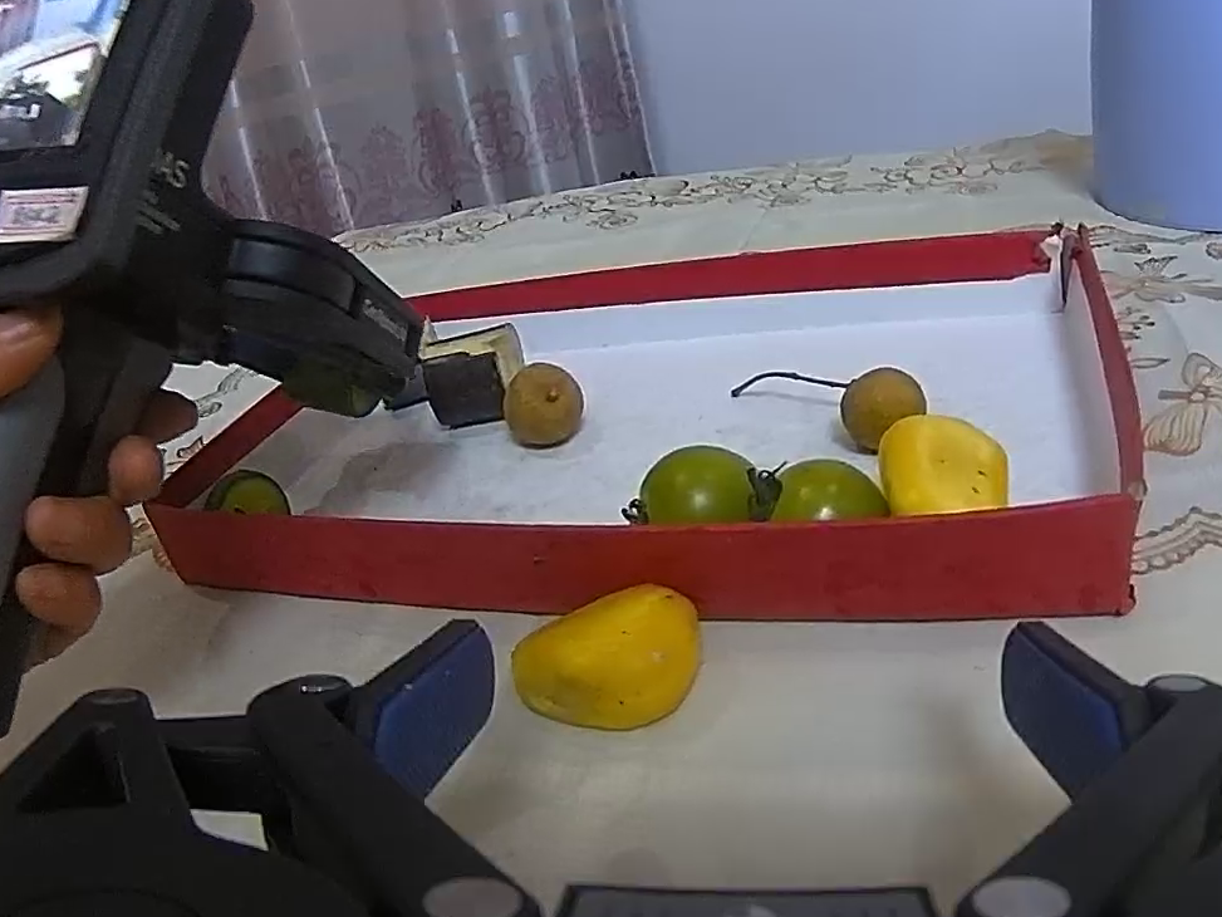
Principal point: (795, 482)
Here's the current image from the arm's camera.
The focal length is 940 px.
Prompt: What translation vector, in cm, points from the camera to the blue kettle? Axes: x forward, y left, z up.
Response: (41.4, -23.8, 16.7)

